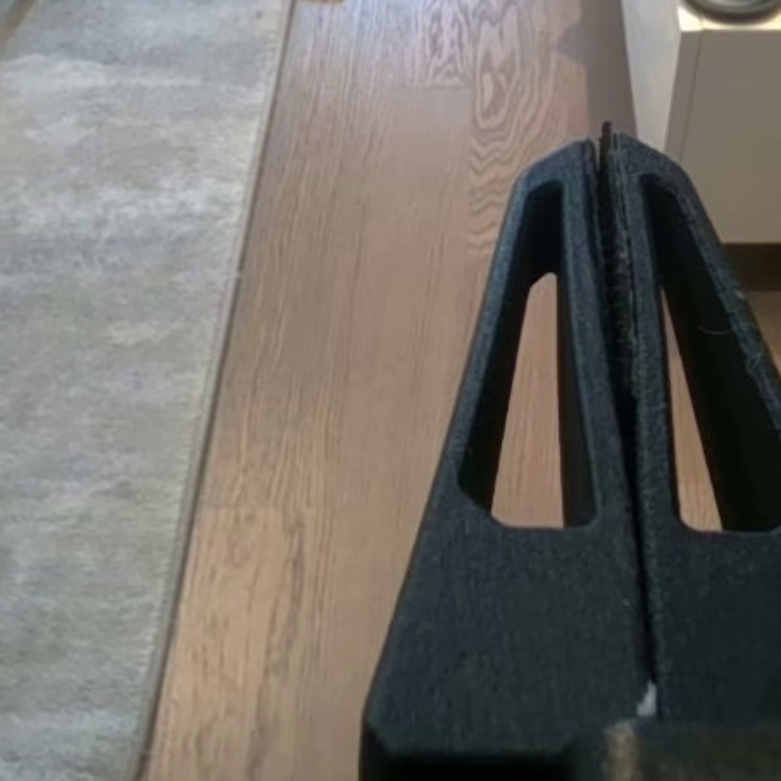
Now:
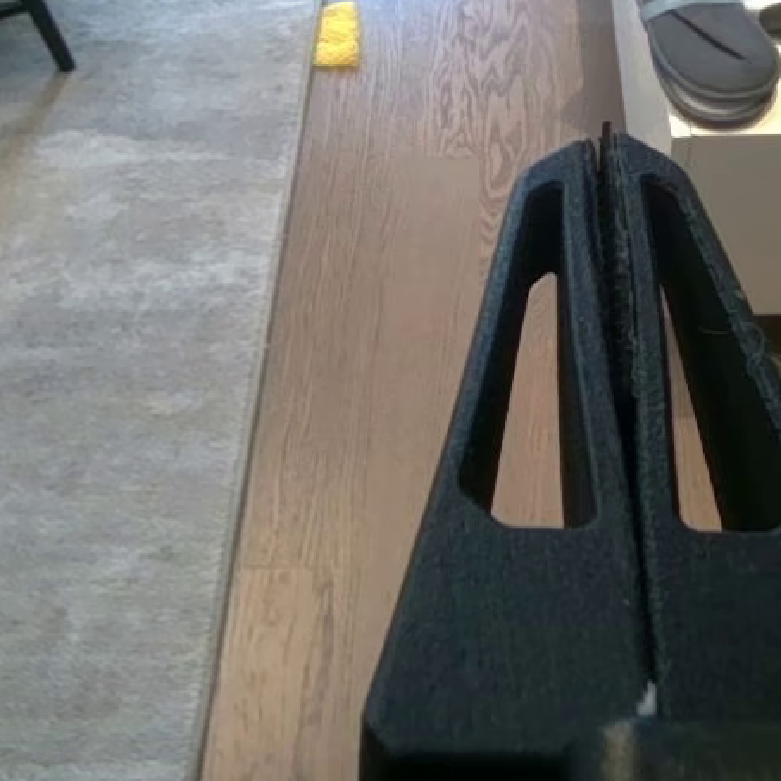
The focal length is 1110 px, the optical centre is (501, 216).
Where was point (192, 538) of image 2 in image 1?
[151, 474]
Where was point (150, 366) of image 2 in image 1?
[112, 294]
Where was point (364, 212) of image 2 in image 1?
[346, 140]
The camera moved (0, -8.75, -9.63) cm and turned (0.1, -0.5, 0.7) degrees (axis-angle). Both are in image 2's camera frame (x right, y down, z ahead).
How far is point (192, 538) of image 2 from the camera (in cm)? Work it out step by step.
Same point in image 1: (151, 474)
Lens distortion: small
With the camera's turn undone = (151, 474) rotated by (-0.1, 0.5, -0.7) degrees = (165, 480)
Disparity in y = 480 − 538 = -58 px
Pixels from centre = 480 − 216 = 264 px
Depth = (focal length × move down − pixels from centre × move ahead) / disparity = (1110 × (-8.75) − 264 × (-9.63)) / (-58) = (-9712.5 − (-2542.32)) / (-58) = -7170.18 / (-58) = 123.6 cm
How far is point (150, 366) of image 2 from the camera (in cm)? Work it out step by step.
Same point in image 1: (112, 294)
Lens distortion: small
With the camera's turn undone = (112, 294) rotated by (-0.1, 0.5, -0.7) degrees = (124, 300)
Disparity in y = 300 − 366 = -66 px
Pixels from centre = 300 − 216 = 84 px
Depth = (focal length × move down − pixels from centre × move ahead) / disparity = (1110 × (-8.75) − 84 × (-9.63)) / (-66) = (-9712.5 − (-808.92)) / (-66) = -8903.58 / (-66) = 134.9 cm
